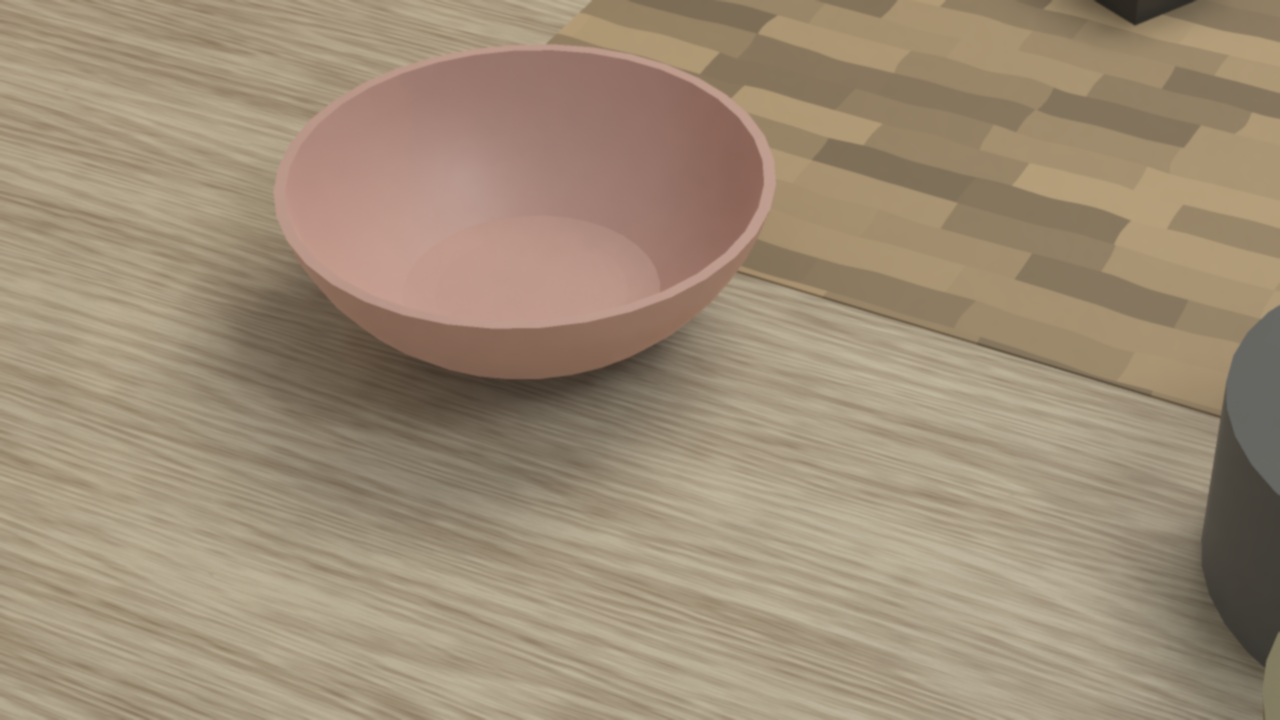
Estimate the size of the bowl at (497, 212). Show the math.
Actual size ≈ 12.5 cm
Endpoints: (277, 218), (770, 205)
Size in the image = √((770 − 277)² + (218 − 205)²) = 493 px
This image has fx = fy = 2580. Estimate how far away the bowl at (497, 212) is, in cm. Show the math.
Distance = focal length × actual size / size in the image = 2580 × 12.5 / 493 = 65.4 cm
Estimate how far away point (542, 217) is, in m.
0.714
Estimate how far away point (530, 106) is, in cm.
71.8
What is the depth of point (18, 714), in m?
0.576
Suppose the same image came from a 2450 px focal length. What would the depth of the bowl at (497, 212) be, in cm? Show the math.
Distance = focal length × actual size / size in the image = 2450 × 12.5 / 493 = 62.1 cm
